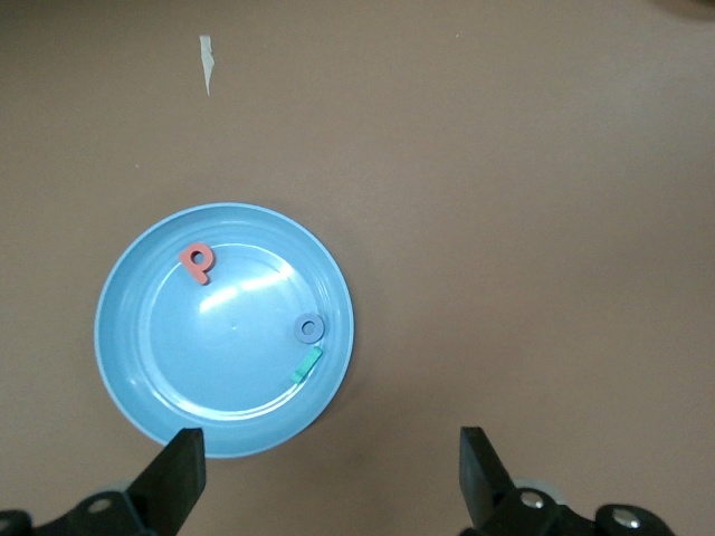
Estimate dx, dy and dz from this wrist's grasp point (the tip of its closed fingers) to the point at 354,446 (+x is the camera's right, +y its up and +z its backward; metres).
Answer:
(0.005, -0.081, -0.193)

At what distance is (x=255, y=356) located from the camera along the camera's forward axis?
0.35 m

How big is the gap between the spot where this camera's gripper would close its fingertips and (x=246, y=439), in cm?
20.1

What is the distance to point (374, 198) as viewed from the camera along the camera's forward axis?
1.243ft

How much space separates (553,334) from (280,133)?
0.977 ft

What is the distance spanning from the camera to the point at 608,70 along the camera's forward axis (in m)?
0.41

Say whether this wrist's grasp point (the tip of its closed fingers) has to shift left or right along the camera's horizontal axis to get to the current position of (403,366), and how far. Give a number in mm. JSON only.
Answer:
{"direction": "right", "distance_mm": 47}

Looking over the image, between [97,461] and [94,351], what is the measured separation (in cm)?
8.7

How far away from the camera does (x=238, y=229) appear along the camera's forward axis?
35.6 centimetres

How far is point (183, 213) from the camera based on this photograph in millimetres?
340

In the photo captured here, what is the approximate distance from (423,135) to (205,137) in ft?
0.63

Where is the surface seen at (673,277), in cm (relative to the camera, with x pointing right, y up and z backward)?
(28.9, -0.4, -39.7)

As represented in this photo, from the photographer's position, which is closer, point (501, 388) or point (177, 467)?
point (177, 467)

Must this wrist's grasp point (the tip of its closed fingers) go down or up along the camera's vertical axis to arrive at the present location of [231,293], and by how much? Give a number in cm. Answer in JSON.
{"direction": "up", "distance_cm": 4.6}

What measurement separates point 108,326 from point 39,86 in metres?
0.22

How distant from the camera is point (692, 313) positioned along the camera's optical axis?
0.40 m

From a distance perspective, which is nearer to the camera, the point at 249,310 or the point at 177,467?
the point at 177,467

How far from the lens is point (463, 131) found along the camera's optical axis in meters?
0.39

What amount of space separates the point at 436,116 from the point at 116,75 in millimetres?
281

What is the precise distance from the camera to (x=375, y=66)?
1.280 feet

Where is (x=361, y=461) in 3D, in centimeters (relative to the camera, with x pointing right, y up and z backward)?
(0.0, -15.6, -35.7)

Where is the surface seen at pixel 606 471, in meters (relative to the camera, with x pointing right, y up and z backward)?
(0.213, -0.173, -0.373)

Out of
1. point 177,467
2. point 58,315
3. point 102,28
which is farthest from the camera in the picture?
point 102,28

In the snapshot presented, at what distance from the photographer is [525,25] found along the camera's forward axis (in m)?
0.41

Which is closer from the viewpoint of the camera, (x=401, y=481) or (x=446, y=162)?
(x=401, y=481)

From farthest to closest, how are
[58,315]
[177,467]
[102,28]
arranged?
[102,28]
[58,315]
[177,467]

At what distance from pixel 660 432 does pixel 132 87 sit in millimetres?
553
